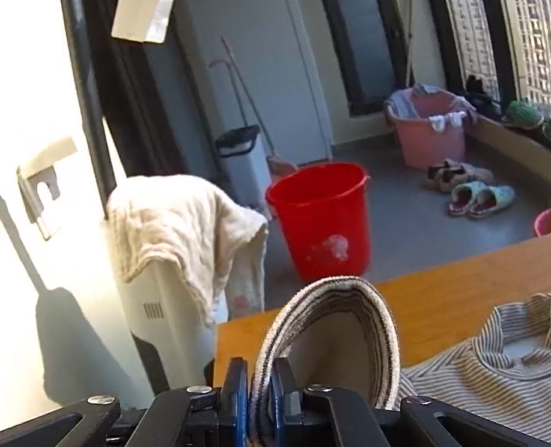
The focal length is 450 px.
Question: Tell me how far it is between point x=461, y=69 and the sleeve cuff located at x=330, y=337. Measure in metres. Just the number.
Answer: 2.66

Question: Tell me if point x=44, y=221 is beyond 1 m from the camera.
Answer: no

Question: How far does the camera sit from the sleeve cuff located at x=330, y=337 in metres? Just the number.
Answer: 0.17

